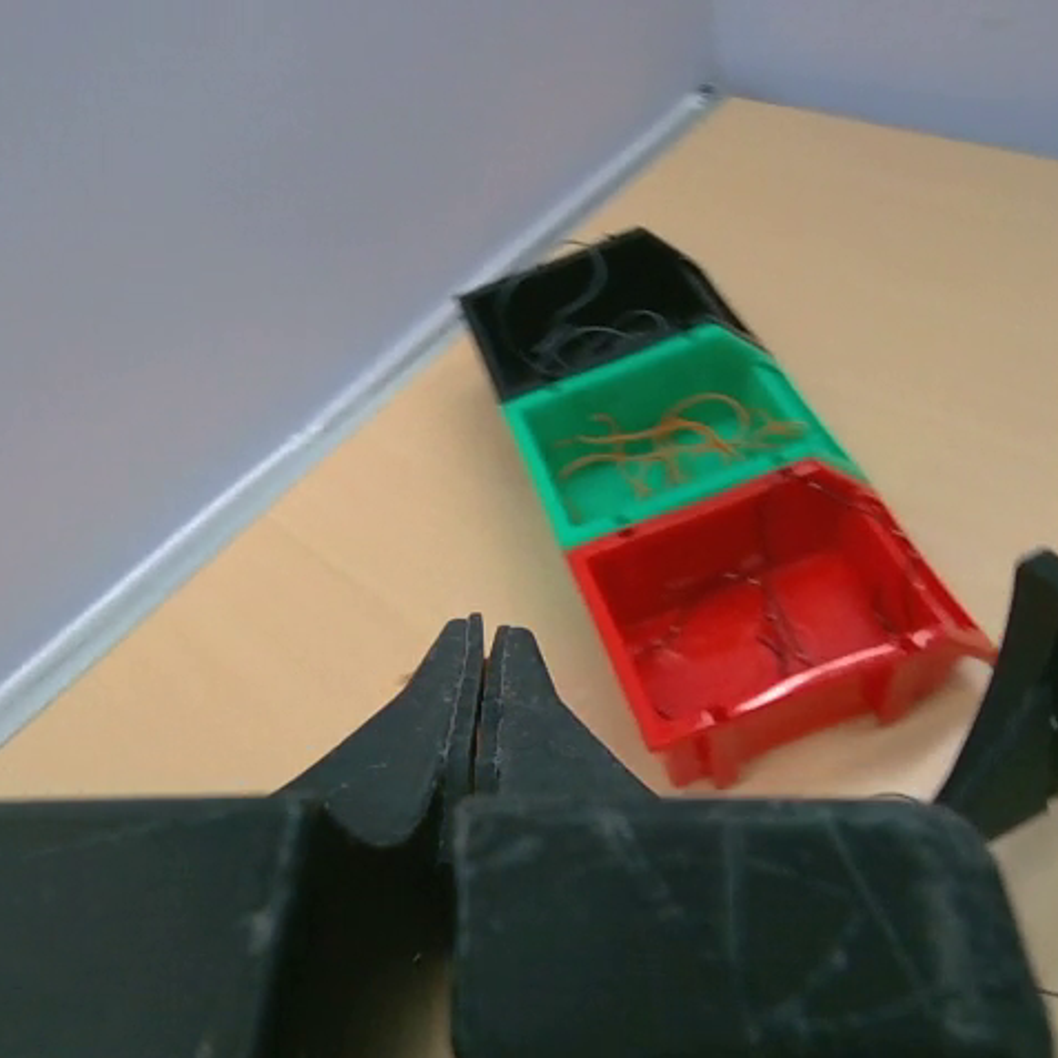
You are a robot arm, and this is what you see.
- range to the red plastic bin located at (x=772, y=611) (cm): 48.6
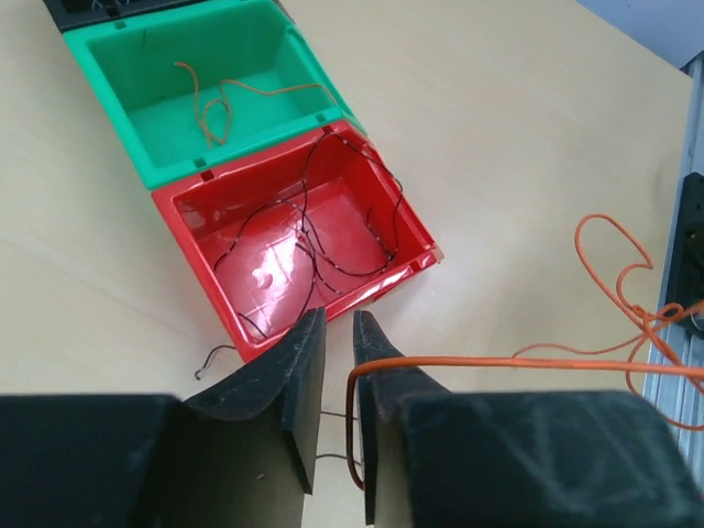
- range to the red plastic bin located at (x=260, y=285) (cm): 33.0
